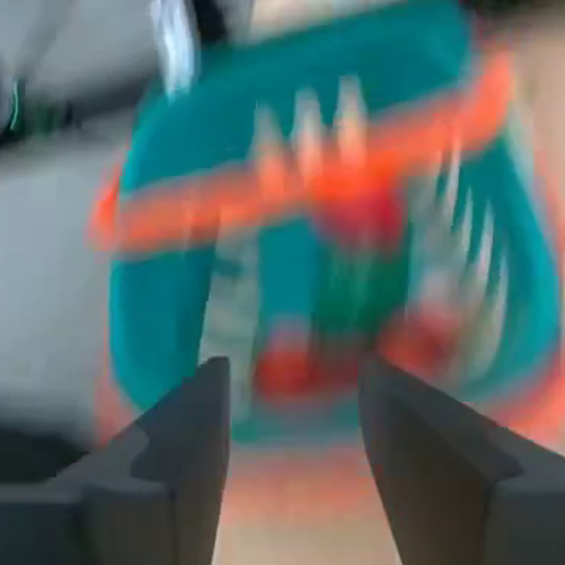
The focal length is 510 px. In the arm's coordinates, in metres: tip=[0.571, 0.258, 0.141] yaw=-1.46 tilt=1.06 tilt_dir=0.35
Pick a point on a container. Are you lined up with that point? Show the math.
Container: at (336, 236)
Going straight down, the gripper lands at: (407, 515)
Gap right in the picture ≈ -0.008 m
Gap up in the picture ≈ 0.126 m
Picture right, in the arm's axes = (cos(yaw), sin(yaw)) = (cos(-1.46), sin(-1.46)) = (0.111, -0.994)
Picture up, in the arm's axes = (-sin(yaw), cos(yaw)) = (0.994, 0.111)
Move = gap right × picture right + gap up × picture up = -0.008 × (0.111, -0.994) + 0.126 × (0.994, 0.111) = (0.124, 0.022) m
New position = tip + move = (0.571, 0.258) + (0.124, 0.022) = (0.695, 0.280) m
Distance to move = √(0.124² + 0.022²) = 0.126 m
Lined up (within 0.02 m)? 0.126 ≥ 0.02, so no
